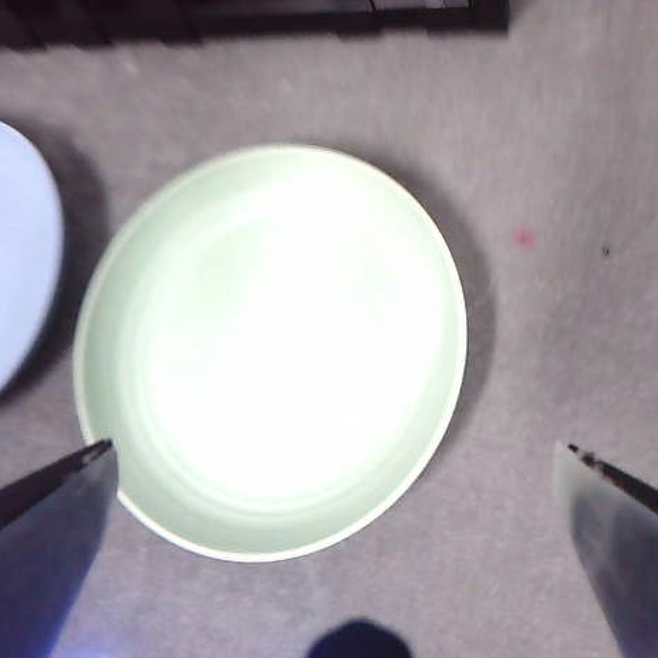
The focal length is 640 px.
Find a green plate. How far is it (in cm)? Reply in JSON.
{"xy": [270, 350], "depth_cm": 33.0}
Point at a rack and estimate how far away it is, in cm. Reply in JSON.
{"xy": [198, 17], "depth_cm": 36.6}
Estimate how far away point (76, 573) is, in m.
0.111
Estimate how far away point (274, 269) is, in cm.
33.9
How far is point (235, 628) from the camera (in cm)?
30.7
